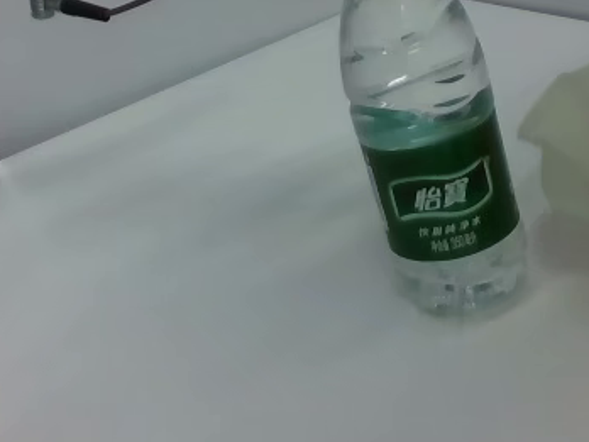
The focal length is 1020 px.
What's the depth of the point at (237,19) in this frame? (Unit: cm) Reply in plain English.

The estimated depth of the point at (237,19) from the camera is 90.8 cm.

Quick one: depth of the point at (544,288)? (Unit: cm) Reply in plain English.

The range from the camera to the point at (544,288) is 45.2 cm.

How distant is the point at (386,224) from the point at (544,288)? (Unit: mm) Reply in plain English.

Taking depth into account, the point at (544,288) and the point at (386,224) are 75 mm apart.

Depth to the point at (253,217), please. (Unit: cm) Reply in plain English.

The depth of the point at (253,217) is 60.8 cm.

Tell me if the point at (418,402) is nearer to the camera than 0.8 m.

yes

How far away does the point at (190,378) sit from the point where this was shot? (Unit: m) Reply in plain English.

The point at (190,378) sits 0.476 m from the camera.

